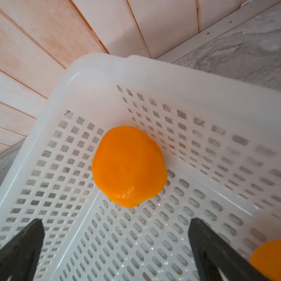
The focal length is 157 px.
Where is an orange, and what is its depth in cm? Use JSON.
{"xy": [129, 167], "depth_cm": 13.7}
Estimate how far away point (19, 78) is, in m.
0.250
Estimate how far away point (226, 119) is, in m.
0.077
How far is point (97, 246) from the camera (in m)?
0.192
